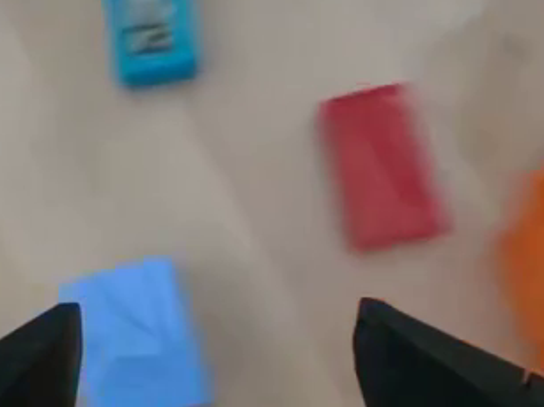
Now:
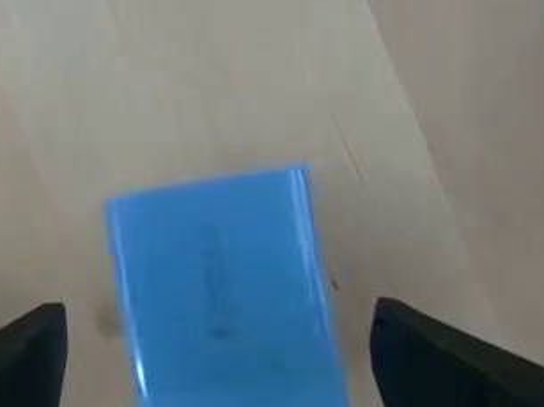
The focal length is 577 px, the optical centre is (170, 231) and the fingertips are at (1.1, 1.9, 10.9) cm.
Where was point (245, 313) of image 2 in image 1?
[148, 341]
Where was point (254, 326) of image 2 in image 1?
[153, 348]
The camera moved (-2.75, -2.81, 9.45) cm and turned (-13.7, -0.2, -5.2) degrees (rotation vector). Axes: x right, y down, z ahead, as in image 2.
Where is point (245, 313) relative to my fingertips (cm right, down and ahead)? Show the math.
Same point in image 1: (148, 341)
Lens distortion: small
Without the rotation = (148, 341) rotated by (13.7, 0.2, 5.2) degrees = (147, 200)
Disparity in y = 200 − 313 = -113 px
Pixels from centre = 200 − 231 = -31 px
Depth = (focal length × move down − pixels from centre × move ahead) / disparity = (577 × (-2.81) − (-31) × 9.45) / (-113) = (-1621.37 − (-292.95)) / (-113) = -1328.42 / (-113) = 11.8 cm
Right of the camera = (x − centre x) × depth / focal length = (245 − 170) × 11.8 / 577 = 1.5 cm
Down from the camera = (y − centre y) × depth / focal length = (313 − 231) × 11.8 / 577 = 1.7 cm
From the fingertips = (right, down, depth) − fingertips = (1.5, 1.7, 11.8) − (1.1, 1.9, 10.9) = (0.4, -0.2, 0.9) cm
Would closing now pinch that exact spot? maybe
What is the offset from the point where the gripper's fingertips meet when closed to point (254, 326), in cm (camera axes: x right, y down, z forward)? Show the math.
Same point in image 1: (153, 348)
Lens distortion: small
Without the rotation = (153, 348) rotated by (13.7, 0.2, 5.2) degrees = (151, 207)
Disparity in y = 207 − 326 = -119 px
Pixels from centre = 207 − 231 = -24 px
Depth = (focal length × move down − pixels from centre × move ahead) / disparity = (577 × (-2.81) − (-24) × 9.45) / (-119) = (-1621.37 − (-226.8)) / (-119) = -1394.57 / (-119) = 11.7 cm
Right of the camera = (x − centre x) × depth / focal length = (254 − 170) × 11.7 / 577 = 1.7 cm
Down from the camera = (y − centre y) × depth / focal length = (326 − 231) × 11.7 / 577 = 1.9 cm
From the fingertips = (right, down, depth) − fingertips = (1.7, 1.9, 11.7) − (1.1, 1.9, 10.9) = (0.6, 0.0, 0.8) cm
Would closing now pinch that exact spot? maybe
